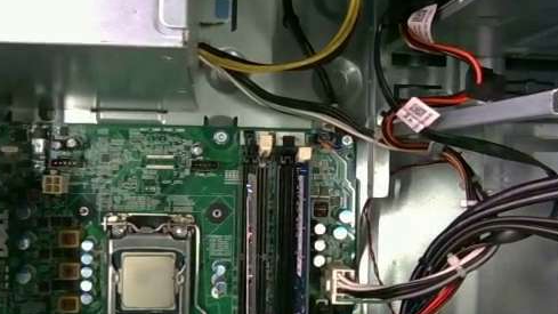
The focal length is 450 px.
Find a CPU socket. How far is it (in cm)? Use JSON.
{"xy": [153, 247], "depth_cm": 25.3}
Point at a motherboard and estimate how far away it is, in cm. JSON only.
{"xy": [112, 247], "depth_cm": 25.1}
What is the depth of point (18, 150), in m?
0.255
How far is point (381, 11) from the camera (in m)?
0.269
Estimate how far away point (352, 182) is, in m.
0.264
